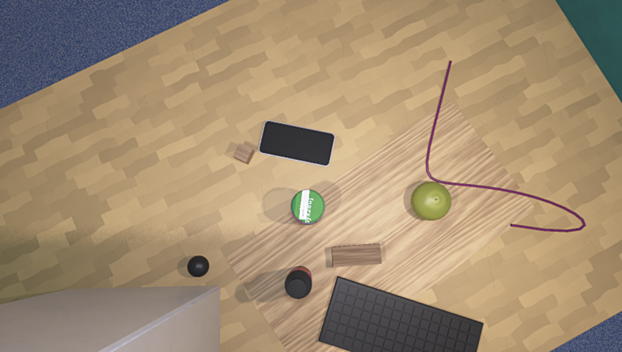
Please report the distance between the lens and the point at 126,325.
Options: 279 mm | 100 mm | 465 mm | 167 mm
465 mm
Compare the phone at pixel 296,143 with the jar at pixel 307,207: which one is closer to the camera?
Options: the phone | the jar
the jar
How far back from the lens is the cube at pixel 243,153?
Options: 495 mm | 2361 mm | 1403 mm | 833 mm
833 mm
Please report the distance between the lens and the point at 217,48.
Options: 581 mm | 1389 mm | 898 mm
898 mm
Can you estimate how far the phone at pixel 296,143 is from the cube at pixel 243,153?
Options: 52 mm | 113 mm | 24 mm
113 mm
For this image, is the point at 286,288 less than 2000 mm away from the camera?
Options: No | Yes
Yes
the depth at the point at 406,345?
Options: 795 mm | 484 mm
795 mm
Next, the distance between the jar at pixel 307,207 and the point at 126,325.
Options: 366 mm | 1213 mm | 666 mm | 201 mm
366 mm
